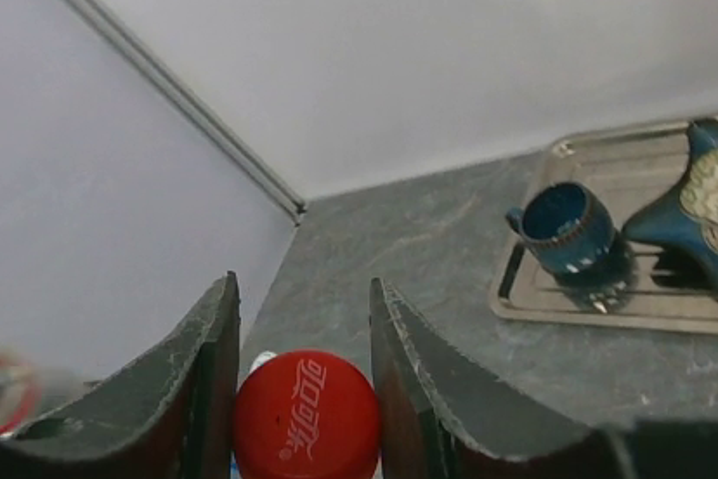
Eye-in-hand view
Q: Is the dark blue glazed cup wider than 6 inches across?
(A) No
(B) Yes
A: A
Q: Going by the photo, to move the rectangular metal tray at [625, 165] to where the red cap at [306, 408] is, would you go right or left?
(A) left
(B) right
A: A
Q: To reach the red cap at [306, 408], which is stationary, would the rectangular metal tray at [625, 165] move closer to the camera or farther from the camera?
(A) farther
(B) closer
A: B
